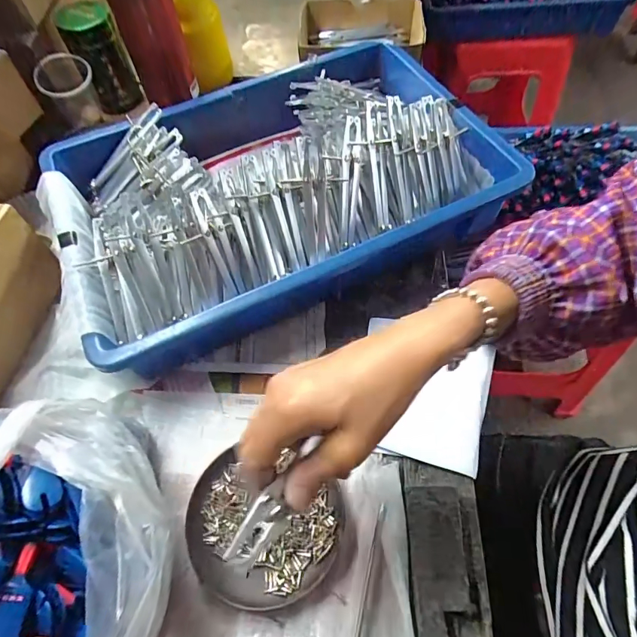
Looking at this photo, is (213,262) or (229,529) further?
(213,262)

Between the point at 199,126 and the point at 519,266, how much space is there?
1.243 feet

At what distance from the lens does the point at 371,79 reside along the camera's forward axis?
533mm

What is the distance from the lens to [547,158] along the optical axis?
0.598 metres

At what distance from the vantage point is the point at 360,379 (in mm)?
231

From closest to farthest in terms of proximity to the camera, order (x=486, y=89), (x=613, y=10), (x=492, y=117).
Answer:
1. (x=613, y=10)
2. (x=486, y=89)
3. (x=492, y=117)

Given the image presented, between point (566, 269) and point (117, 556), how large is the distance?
324 mm

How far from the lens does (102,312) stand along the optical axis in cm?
36.4

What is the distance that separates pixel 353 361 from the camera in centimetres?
24.1

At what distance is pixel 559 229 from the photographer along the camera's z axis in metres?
0.268

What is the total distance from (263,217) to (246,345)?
0.401 feet

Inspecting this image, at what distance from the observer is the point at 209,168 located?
0.513m

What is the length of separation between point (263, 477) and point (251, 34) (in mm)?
647

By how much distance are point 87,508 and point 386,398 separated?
195 millimetres

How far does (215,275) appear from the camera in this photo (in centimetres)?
38.4

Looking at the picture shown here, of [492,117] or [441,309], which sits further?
[492,117]

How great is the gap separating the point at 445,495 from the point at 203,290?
263 mm

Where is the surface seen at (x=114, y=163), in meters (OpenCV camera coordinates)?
(-0.217, -0.165, 0.457)

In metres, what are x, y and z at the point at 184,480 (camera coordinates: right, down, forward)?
(-0.113, 0.136, 0.360)

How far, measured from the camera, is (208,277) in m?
0.382

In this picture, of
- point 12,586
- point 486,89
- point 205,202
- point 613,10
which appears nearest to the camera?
point 12,586

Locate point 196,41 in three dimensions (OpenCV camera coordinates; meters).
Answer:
(-0.158, -0.359, 0.556)
